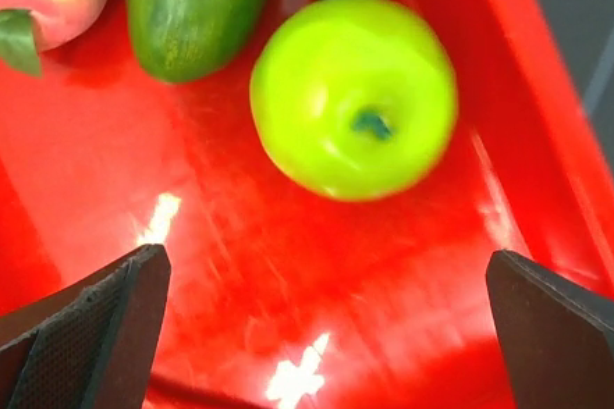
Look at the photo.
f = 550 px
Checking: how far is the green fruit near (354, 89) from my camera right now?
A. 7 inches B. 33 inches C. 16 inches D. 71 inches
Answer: A. 7 inches
